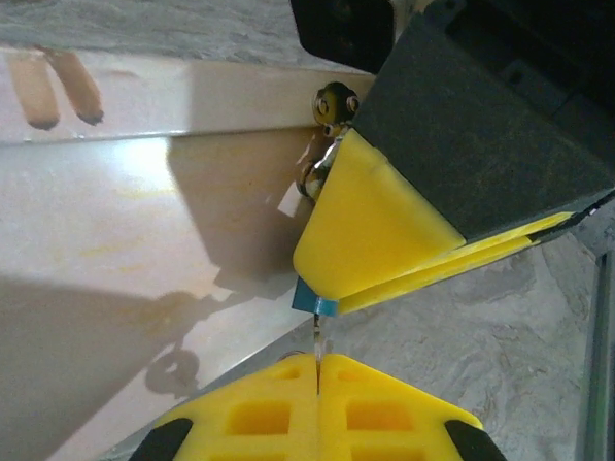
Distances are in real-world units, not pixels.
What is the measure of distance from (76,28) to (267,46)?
0.706 ft

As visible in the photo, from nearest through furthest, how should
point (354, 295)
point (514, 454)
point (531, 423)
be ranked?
point (354, 295)
point (514, 454)
point (531, 423)

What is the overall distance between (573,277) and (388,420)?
1.740ft

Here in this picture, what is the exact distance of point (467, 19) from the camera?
9.7cm

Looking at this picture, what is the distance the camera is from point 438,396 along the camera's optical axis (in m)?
0.288

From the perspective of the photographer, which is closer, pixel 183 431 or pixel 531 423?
pixel 183 431

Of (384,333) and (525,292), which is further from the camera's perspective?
(525,292)

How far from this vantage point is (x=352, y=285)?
9.9cm

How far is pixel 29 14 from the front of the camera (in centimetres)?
33.2

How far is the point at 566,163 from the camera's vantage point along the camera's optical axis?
0.083 meters

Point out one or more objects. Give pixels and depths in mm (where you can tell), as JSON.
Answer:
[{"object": "padlock", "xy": [310, 300], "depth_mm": 109}, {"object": "ring", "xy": [333, 104]}, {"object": "key", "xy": [316, 338]}]

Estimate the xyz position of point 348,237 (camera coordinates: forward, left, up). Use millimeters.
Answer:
(96, -10, -2)

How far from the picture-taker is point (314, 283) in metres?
0.107

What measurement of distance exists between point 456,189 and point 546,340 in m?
0.381

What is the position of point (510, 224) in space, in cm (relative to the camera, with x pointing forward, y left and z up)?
(8.4, -4.2, 0.1)

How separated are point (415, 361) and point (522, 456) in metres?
0.102

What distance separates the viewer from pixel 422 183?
0.287 feet

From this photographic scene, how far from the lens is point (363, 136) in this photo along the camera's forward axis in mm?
95
